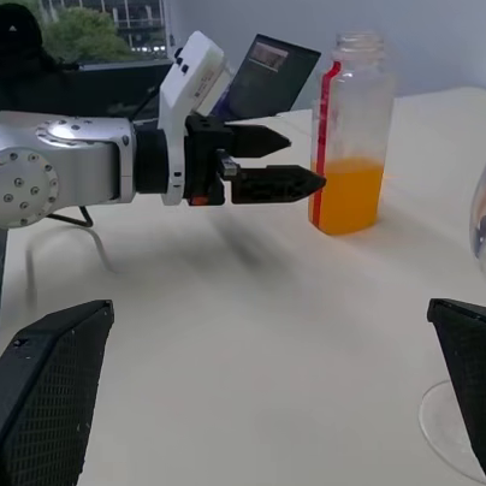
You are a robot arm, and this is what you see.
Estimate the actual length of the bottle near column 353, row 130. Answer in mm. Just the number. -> 168
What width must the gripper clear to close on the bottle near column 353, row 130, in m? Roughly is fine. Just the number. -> 0.07
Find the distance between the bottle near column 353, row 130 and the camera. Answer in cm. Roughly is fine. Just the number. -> 39
